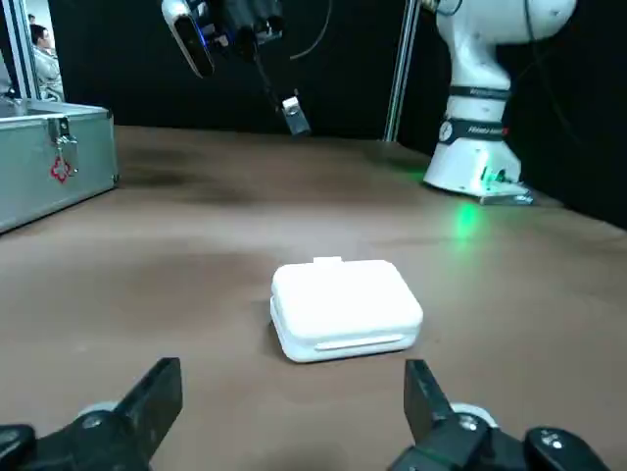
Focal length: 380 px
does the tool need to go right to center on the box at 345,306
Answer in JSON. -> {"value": true}
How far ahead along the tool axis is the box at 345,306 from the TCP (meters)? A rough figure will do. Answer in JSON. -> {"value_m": 0.12}
